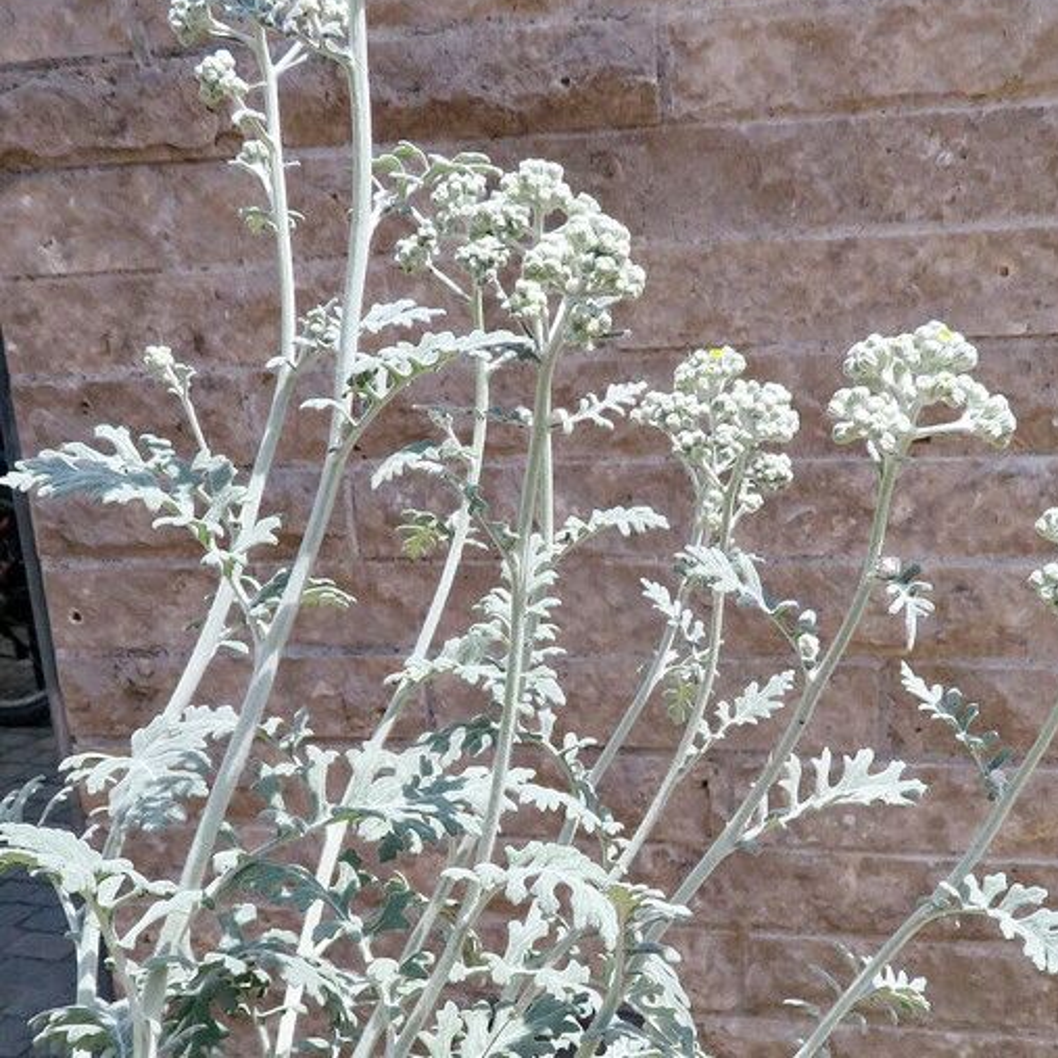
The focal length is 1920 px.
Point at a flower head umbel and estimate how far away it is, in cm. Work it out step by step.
Pixel: (516, 234)
Opposite edges: (380, 165), (635, 297)
Apparent span = sqrt((635 - 380)^2 + (297 - 165)^2) = 287 px
Real span ≈ 10.9 cm
Depth = focal length * real span / apparent span = 1920 * 10.9 / 287 = 72.9 cm
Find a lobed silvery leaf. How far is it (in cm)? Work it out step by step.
Pixel: (835, 789)
Opposite edges: (743, 833), (921, 781)
Apparent span = sqrt((921 - 743)^2 + (833 - 781)^2) = 185 px
Real span ≈ 8.1 cm
Depth = focal length * real span / apparent span = 1920 * 8.1 / 185 = 84.1 cm
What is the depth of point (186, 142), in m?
1.14
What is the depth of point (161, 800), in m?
0.83
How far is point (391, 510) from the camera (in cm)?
115.5
